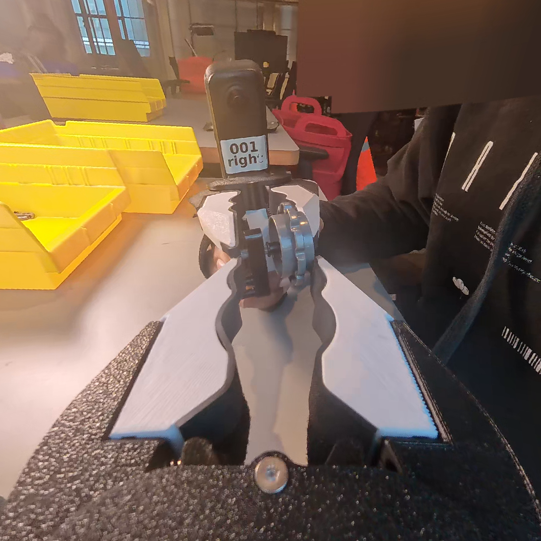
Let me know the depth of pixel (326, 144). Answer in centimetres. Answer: It's 101.2cm away.
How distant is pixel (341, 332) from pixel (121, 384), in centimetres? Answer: Approximately 6.2cm.
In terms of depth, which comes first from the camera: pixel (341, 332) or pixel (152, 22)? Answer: Should be pixel (341, 332).
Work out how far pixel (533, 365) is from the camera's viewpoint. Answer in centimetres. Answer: Around 16.5cm.
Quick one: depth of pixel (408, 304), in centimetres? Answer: About 31.6cm from the camera.
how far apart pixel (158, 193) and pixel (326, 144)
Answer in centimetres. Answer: ~71.5cm
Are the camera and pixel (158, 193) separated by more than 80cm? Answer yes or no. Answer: no
